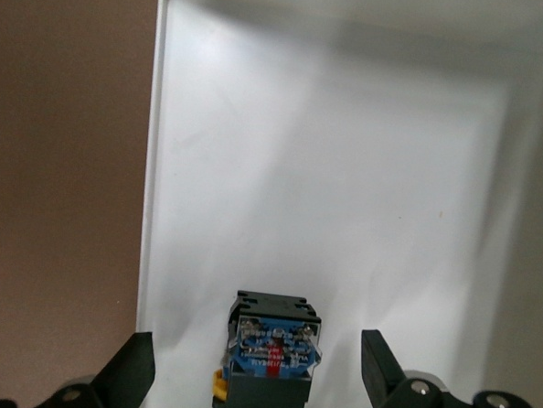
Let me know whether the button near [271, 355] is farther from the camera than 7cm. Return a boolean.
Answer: true
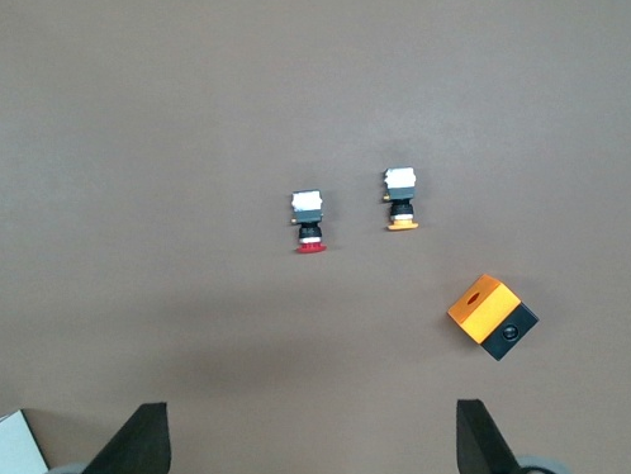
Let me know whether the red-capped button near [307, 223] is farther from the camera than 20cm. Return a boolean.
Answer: true
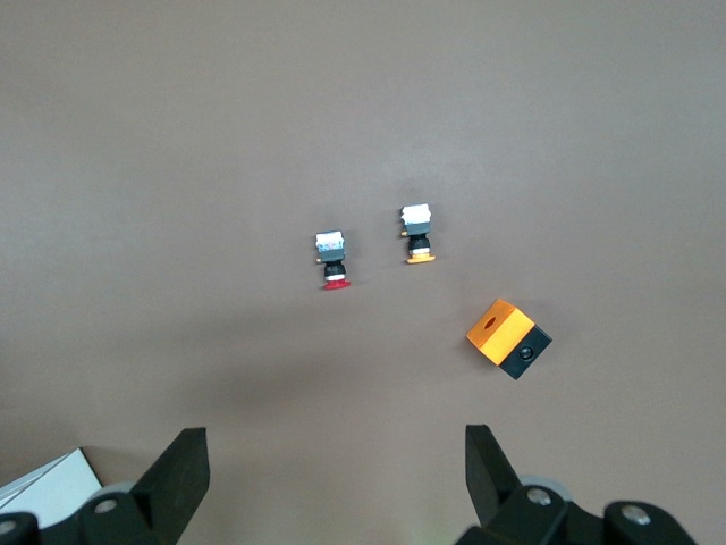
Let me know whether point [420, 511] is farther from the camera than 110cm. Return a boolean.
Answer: false
